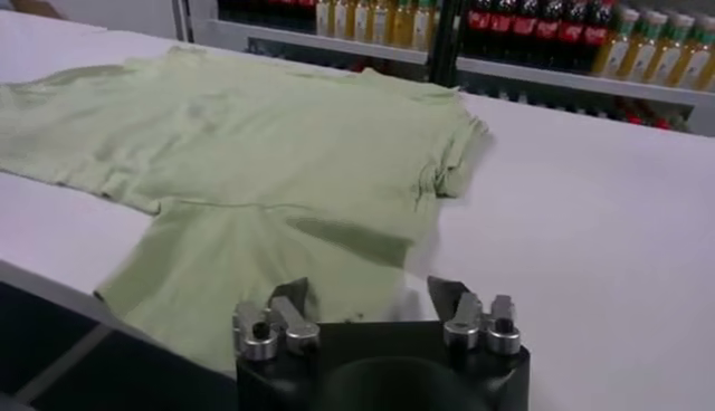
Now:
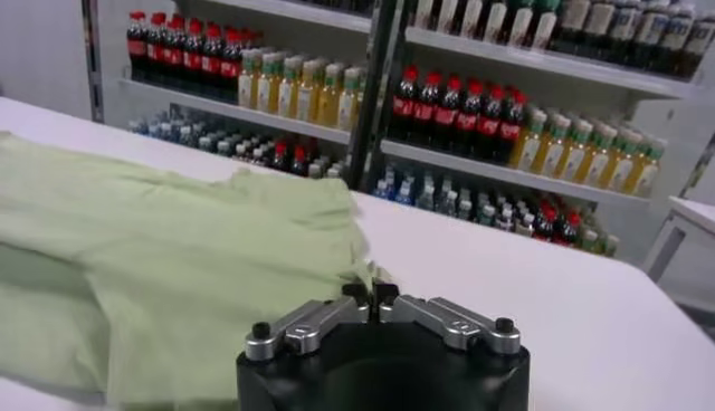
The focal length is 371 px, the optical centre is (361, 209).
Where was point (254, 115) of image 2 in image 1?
[331, 43]
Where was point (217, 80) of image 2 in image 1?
[296, 11]
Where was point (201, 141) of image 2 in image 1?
hidden
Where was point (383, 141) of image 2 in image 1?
[459, 58]
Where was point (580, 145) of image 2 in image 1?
[676, 43]
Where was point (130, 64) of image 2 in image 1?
[216, 4]
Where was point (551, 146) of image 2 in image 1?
[641, 48]
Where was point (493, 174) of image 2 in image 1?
[573, 84]
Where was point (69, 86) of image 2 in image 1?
[155, 35]
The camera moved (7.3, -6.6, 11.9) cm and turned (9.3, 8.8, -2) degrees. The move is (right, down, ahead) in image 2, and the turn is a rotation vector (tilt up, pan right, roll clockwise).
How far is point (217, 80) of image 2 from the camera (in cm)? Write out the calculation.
Match in image 1: (296, 11)
Lens distortion: small
Without the rotation = (296, 11) rotated by (-9.3, -8.8, 2) degrees = (248, 74)
Disparity in x = 248 - 217 = 31 px
Pixels from centre = 248 - 361 = -113 px
Depth = (focal length × move right - pixels from centre × move ahead) / disparity = (371 × 7.3 - (-113) × 11.9) / 31 = (2708.3 - (-1344.7)) / 31 = 4053 / 31 = 130.7 cm
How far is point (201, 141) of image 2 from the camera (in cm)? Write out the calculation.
Match in image 1: hidden, so can't triangulate
Estimated depth ≈ 138.2 cm
